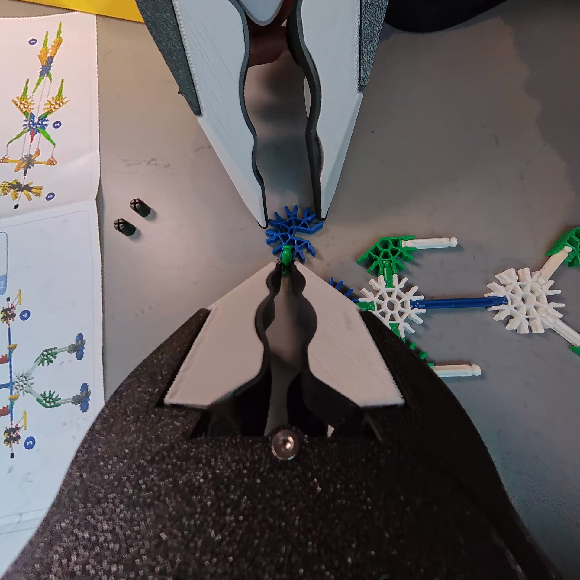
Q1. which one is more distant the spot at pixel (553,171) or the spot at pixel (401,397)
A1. spot at pixel (553,171)

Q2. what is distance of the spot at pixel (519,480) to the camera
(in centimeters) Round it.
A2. 13

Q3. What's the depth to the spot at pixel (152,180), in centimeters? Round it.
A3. 17

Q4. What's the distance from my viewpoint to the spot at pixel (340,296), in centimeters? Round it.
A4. 11

